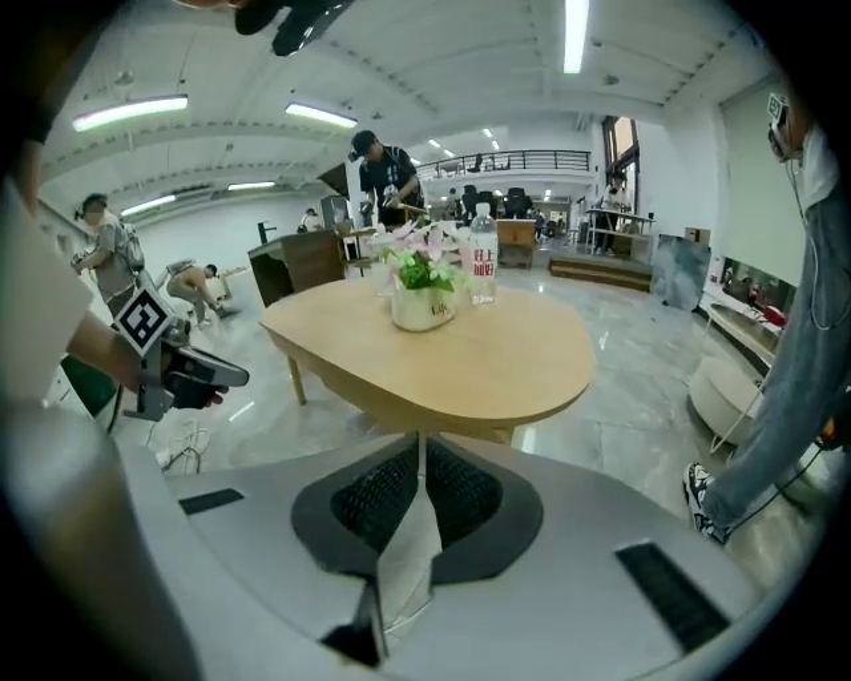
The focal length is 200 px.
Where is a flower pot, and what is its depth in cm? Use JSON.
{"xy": [420, 309], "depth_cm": 34.5}
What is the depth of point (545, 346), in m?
0.287
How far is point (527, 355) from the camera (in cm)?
27.1
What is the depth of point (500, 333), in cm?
33.7
